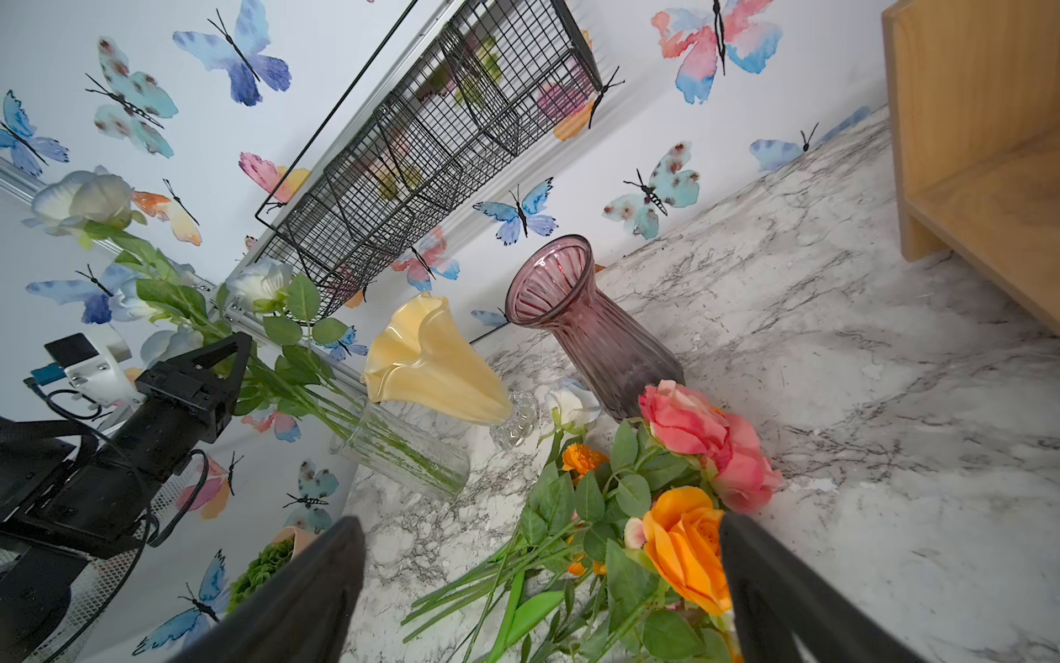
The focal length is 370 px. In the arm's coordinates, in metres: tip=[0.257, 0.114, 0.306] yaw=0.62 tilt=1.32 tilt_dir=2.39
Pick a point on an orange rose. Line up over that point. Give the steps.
Orange rose: pixel (682, 521)
Going straight down, the gripper lands: below the picture
Gap right in the picture ≈ -0.021 m
Gap up in the picture ≈ 0.065 m
Picture right, in the arm's axes = (cos(yaw), sin(yaw)) = (cos(0.62), sin(0.62)) = (0.814, 0.581)
Picture up, in the arm's axes = (-sin(yaw), cos(yaw)) = (-0.581, 0.814)
Move = gap right * picture right + gap up * picture up = -0.021 * (0.814, 0.581) + 0.065 * (-0.581, 0.814) = (-0.055, 0.041) m
Target = tip + move = (0.257, 0.114) + (-0.055, 0.041) = (0.202, 0.155) m
Length of the move = sqrt((-0.055)^2 + 0.041^2) = 0.069 m
Lined up already (within 0.02 m)? 0.069 >= 0.02, so no
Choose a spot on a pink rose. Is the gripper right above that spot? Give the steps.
Pink rose: pixel (693, 429)
Going straight down, the gripper lands: below the picture
Gap right in the picture ≈ 0.000 m
Gap up in the picture ≈ 0.138 m
Picture right, in the arm's axes = (cos(yaw), sin(yaw)) = (cos(0.62), sin(0.62)) = (0.814, 0.581)
Picture up, in the arm's axes = (-sin(yaw), cos(yaw)) = (-0.581, 0.814)
Move = gap right * picture right + gap up * picture up = 0.000 * (0.814, 0.581) + 0.138 * (-0.581, 0.814) = (-0.080, 0.112) m
Target = tip + move = (0.257, 0.114) + (-0.080, 0.112) = (0.177, 0.226) m
Length of the move = sqrt((-0.080)^2 + 0.112^2) = 0.138 m
Lined up (within 0.02 m)? 0.138 >= 0.02, so no
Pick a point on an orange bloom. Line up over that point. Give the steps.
Orange bloom: pixel (583, 459)
Going straight down, the gripper lands: below the picture
Gap right in the picture ≈ -0.135 m
Gap up in the picture ≈ 0.171 m
Picture right, in the arm's axes = (cos(yaw), sin(yaw)) = (cos(0.62), sin(0.62)) = (0.814, 0.581)
Picture up, in the arm's axes = (-sin(yaw), cos(yaw)) = (-0.581, 0.814)
Move = gap right * picture right + gap up * picture up = -0.135 * (0.814, 0.581) + 0.171 * (-0.581, 0.814) = (-0.209, 0.061) m
Target = tip + move = (0.257, 0.114) + (-0.209, 0.061) = (0.048, 0.175) m
Length of the move = sqrt((-0.209)^2 + 0.061^2) = 0.218 m
Lined up already (within 0.02 m)? 0.218 >= 0.02, so no
